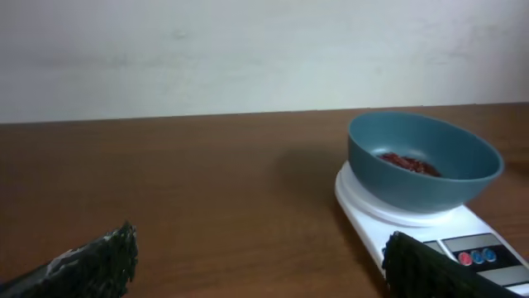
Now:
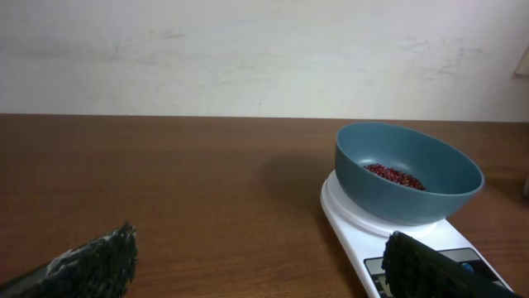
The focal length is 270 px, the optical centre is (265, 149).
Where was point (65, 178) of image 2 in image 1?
[85, 182]
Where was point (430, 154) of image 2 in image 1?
[445, 139]
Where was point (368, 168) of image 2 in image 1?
[381, 157]
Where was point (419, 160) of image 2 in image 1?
[434, 146]
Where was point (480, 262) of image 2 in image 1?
[502, 247]
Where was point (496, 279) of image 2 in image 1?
[518, 264]
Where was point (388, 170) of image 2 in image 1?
[403, 159]
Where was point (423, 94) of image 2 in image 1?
[435, 79]
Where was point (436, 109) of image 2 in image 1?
[450, 93]
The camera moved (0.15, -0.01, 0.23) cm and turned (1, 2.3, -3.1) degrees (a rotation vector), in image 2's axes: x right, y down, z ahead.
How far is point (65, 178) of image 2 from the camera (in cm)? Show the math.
In image 1: (85, 182)
Lens distortion: small
Without the rotation = (85, 182) rotated by (-1, -2.3, 3.1) degrees = (67, 177)
Disparity in x = 67 - 65 = 2 px, too small to triangulate
Depth ≈ 37.9 cm
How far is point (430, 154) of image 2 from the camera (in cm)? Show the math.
In image 1: (445, 139)
Lens distortion: small
Without the rotation = (445, 139) rotated by (-1, -2.3, 3.1) degrees = (430, 153)
Disparity in y = 153 - 154 = -1 px, too small to triangulate
Depth ≈ 36.9 cm
